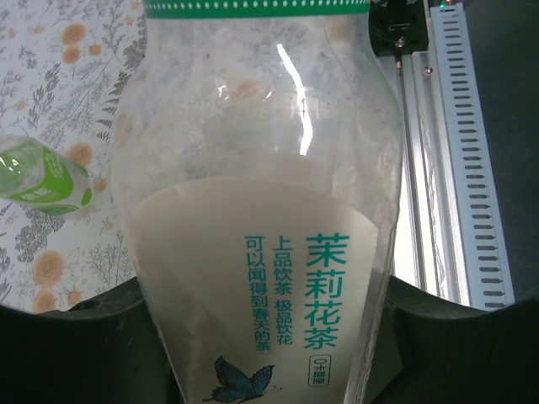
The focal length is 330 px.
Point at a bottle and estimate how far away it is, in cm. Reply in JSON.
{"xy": [42, 180], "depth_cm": 32.3}
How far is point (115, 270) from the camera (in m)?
0.384
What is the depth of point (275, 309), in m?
0.063
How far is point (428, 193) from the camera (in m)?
0.359
